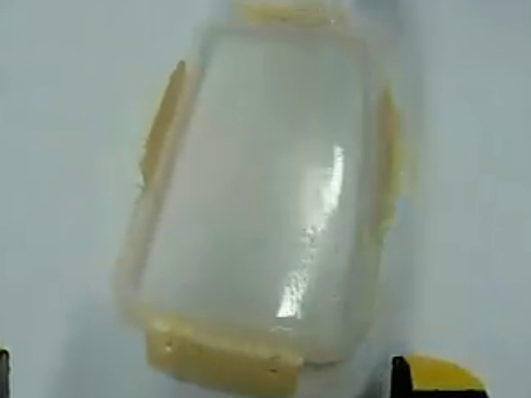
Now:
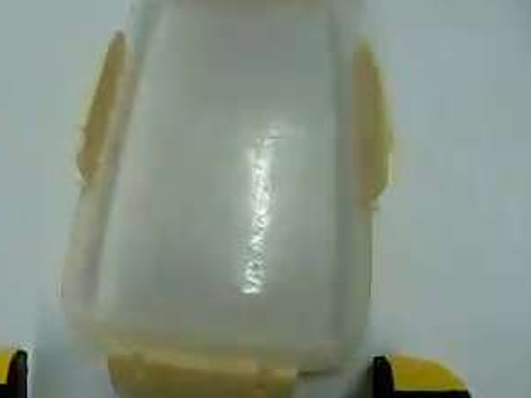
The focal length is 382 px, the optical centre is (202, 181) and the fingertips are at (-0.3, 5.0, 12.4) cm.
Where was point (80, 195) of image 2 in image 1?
[138, 196]
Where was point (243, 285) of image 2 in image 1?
[268, 283]
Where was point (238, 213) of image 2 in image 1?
[273, 223]
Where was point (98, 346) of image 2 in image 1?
[139, 325]
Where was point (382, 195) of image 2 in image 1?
[394, 217]
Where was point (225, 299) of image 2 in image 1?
[250, 293]
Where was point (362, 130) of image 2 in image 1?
[380, 161]
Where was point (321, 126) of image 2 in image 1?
[349, 154]
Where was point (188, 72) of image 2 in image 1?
[239, 100]
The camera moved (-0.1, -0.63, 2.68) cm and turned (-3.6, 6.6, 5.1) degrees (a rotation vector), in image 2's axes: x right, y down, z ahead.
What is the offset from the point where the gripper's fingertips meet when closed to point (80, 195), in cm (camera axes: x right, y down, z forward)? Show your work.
In image 1: (138, 196)
Lens distortion: small
Corrected for the turn = (138, 196) rotated by (3.6, -6.6, -5.1) degrees = (92, 180)
Disparity in y = 180 - 195 = -15 px
Pixels from centre = 180 - 181 = -1 px
Depth = (focal length × move down - pixels from centre × move ahead) / disparity = (382 × (-0.63) - (-1) × 2.68) / (-15) = (-240.66 - (-2.68)) / (-15) = -237.98 / (-15) = 15.9 cm
Right of the camera ≈ -5.3 cm
Down from the camera ≈ 0.6 cm
From the fingertips = (right, down, depth) - fingertips = (-5.3, 0.6, 15.9) - (-0.3, 5.0, 12.4) = (-5.0, -4.4, 3.5) cm
Between the fingers? no
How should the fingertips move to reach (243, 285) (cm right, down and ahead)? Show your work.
In image 1: (268, 283)
Lens distortion: small
Corrected for the turn = (268, 283) rotated by (3.6, -6.6, -5.1) degrees = (230, 252)
Disparity in y = 252 - 285 = -33 px
Pixels from centre = 252 - 181 = 71 px
Depth = (focal length × move down - pixels from centre × move ahead) / disparity = (382 × (-0.63) - 71 × 2.68) / (-33) = (-240.66 - 190.28) / (-33) = -430.94 / (-33) = 13.1 cm
Right of the camera ≈ 1.5 cm
Down from the camera ≈ 3.7 cm
From the fingertips = (right, down, depth) - fingertips = (1.5, 3.7, 13.1) - (-0.3, 5.0, 12.4) = (1.8, -1.3, 0.7) cm
Between the fingers? maybe
